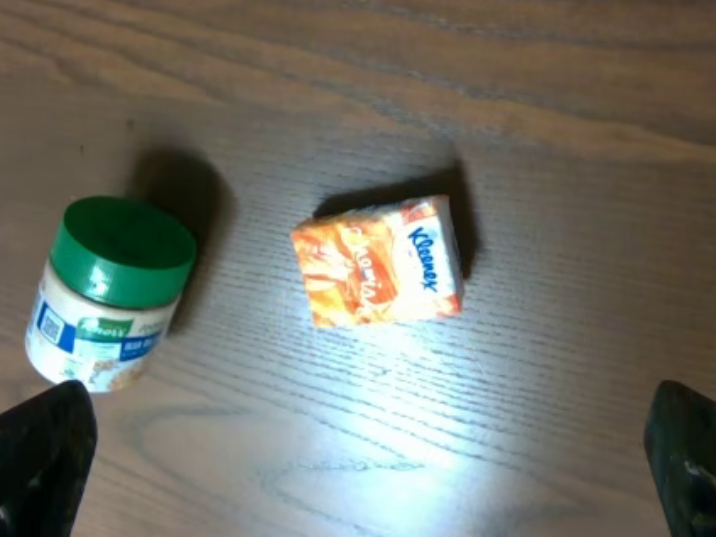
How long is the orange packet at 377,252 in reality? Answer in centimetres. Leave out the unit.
7.3
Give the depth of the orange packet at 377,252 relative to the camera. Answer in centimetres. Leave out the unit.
24.5
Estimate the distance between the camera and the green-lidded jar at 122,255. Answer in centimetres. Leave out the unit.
25.6
